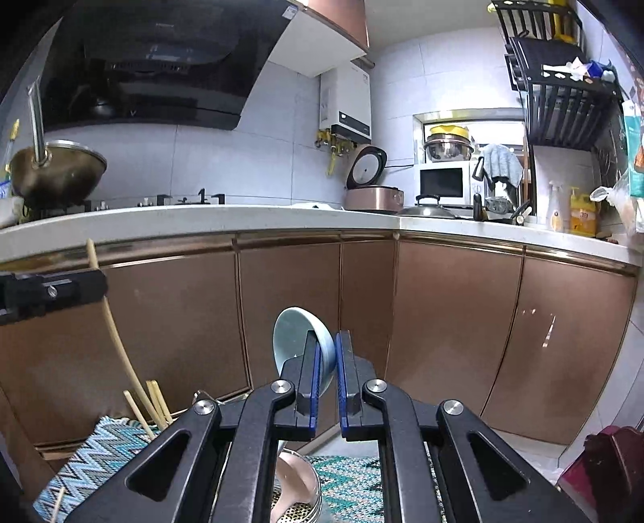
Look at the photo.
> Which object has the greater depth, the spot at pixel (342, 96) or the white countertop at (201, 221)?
the spot at pixel (342, 96)
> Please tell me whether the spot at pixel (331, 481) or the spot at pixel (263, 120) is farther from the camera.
the spot at pixel (263, 120)
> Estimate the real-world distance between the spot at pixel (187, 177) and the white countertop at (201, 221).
24.4 inches
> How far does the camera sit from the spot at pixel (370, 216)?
27.6 inches
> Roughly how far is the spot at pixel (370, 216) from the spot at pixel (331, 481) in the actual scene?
25.5 inches
